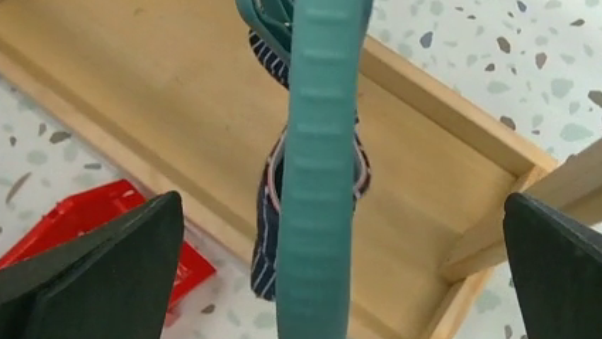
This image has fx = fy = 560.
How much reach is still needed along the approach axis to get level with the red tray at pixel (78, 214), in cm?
~16.0 cm
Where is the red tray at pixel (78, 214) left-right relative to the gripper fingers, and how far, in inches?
8.6 in left
